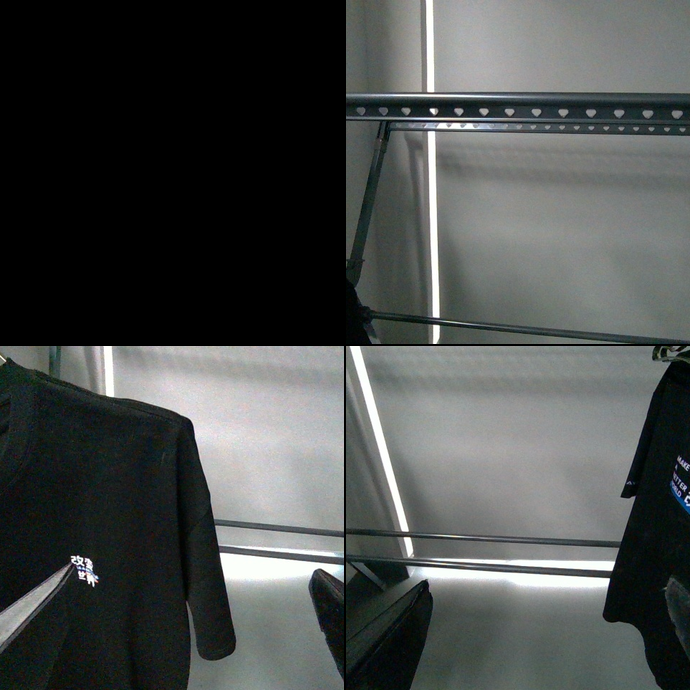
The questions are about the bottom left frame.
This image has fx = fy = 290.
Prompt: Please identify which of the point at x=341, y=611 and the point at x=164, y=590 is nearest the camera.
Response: The point at x=341, y=611

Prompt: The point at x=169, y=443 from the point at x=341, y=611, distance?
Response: 23.0 centimetres

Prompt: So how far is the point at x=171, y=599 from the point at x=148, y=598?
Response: 2.9 centimetres

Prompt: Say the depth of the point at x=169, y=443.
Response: 28.3 centimetres

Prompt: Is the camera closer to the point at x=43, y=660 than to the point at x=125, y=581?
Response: Yep

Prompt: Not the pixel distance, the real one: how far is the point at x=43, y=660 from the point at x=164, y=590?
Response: 27.0 centimetres

